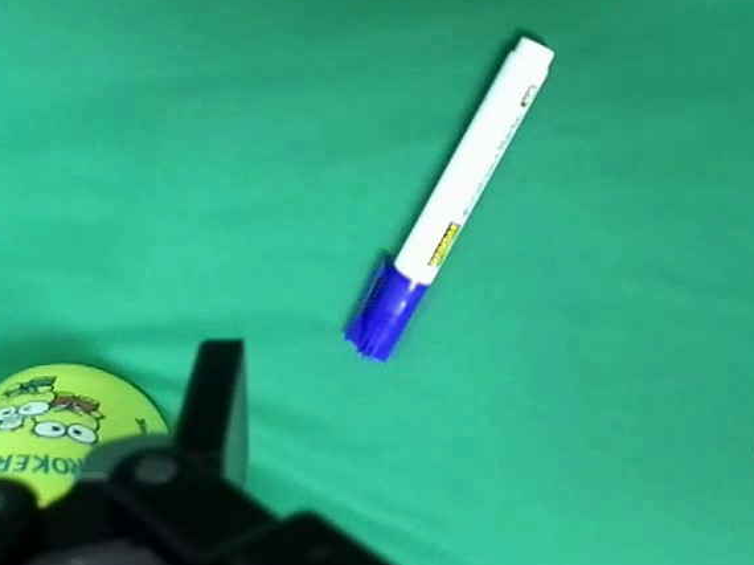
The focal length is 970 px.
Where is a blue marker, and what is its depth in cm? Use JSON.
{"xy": [405, 278], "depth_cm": 36.4}
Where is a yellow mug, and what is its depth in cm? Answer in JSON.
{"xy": [57, 410], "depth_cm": 34.8}
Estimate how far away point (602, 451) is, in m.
0.405
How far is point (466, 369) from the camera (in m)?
0.390
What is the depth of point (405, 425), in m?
0.398
